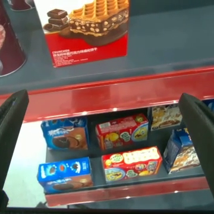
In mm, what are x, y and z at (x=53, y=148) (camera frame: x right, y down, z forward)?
(-173, 136, 616)

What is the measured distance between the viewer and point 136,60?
0.814ft

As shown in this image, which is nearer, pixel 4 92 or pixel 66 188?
pixel 4 92

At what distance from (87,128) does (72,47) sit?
0.420 m

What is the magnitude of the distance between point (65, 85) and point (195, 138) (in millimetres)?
165

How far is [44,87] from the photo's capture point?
233mm

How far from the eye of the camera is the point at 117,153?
516 mm

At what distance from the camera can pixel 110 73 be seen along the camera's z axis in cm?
23.6

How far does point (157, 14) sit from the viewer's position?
0.326m

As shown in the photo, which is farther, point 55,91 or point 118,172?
point 118,172

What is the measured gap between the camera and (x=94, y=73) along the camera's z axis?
0.770 feet

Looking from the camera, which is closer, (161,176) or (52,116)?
(52,116)

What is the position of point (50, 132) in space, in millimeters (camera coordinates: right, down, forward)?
(-169, 76, 572)

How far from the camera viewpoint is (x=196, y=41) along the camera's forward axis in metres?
0.267

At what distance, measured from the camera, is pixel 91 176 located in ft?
1.661

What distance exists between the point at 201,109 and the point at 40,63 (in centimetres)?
20.6

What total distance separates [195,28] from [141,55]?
0.325 ft
